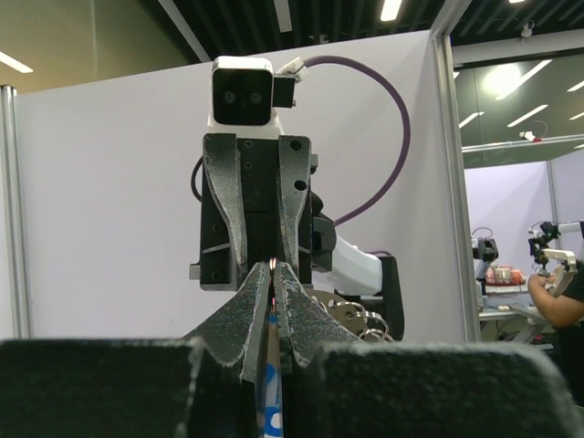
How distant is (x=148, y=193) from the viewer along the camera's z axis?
90.1 centimetres

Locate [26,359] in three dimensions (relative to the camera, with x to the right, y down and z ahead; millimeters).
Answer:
(-22, 12, 32)

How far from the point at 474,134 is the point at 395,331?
3128 millimetres

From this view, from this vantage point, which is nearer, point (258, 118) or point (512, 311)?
point (258, 118)

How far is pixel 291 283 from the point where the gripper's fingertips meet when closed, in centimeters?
3.2

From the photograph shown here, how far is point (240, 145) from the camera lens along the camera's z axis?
274 mm

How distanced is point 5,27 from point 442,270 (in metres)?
1.81

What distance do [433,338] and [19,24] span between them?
6.269 ft

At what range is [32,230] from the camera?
36.70 inches

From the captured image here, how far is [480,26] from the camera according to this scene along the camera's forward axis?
3027 millimetres

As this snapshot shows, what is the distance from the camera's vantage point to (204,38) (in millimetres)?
2842

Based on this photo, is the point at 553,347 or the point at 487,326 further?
the point at 487,326

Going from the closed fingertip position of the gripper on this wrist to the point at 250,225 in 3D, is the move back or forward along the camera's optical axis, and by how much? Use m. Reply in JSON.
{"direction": "forward", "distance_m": 0.110}

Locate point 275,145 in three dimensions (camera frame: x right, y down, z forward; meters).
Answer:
(-0.012, -0.051, 0.276)

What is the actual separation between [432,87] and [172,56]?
2617 mm

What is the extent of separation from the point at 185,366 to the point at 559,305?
194.9cm

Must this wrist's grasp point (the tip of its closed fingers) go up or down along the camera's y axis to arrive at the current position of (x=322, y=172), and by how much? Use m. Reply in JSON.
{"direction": "up", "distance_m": 0.120}

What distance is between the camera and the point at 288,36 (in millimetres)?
3052

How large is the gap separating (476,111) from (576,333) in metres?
2.03

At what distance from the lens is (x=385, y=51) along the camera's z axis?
0.83 meters

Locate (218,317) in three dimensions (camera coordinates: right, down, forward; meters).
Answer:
(-0.017, 0.023, 0.091)

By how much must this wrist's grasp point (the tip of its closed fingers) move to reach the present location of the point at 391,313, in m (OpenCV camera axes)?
(0.151, 0.118, 0.434)

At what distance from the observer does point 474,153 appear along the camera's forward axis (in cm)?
313.8

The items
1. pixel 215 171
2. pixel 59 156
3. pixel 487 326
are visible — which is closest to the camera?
pixel 215 171

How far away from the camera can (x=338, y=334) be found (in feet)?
0.27

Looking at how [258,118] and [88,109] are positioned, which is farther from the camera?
[88,109]

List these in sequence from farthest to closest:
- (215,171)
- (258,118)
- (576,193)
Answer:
1. (576,193)
2. (258,118)
3. (215,171)
